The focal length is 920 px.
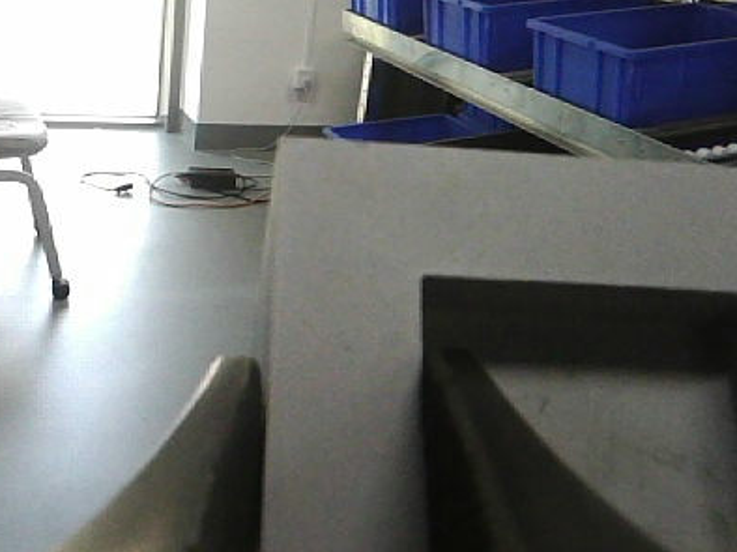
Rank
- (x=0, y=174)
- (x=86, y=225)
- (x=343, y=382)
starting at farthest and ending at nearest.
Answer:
(x=86, y=225)
(x=0, y=174)
(x=343, y=382)

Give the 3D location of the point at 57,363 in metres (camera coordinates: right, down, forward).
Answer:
(-0.730, 0.205, 2.185)

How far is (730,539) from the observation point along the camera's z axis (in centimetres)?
12.0

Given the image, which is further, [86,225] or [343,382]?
[86,225]

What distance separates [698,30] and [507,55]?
0.423m

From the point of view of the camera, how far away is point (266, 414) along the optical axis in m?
0.106

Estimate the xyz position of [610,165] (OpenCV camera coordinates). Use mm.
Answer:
(36, -16, 136)

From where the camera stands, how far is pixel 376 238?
115 millimetres

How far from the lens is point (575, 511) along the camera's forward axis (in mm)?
83

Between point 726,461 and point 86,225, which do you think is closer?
point 726,461

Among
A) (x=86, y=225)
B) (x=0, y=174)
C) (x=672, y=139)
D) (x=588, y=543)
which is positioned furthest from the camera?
(x=86, y=225)

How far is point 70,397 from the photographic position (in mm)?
2062

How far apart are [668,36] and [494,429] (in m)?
2.153

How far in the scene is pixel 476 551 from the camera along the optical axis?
90mm

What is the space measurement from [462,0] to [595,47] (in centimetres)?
51.0

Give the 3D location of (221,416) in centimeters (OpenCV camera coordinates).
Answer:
(-1.5, 1.5, 9.9)

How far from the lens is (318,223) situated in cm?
11.2

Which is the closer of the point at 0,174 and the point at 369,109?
the point at 0,174

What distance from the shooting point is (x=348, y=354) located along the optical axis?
11.0 cm

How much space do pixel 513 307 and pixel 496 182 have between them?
0.017 meters

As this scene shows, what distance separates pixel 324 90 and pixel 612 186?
3906mm

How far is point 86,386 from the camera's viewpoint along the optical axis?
2.111 meters
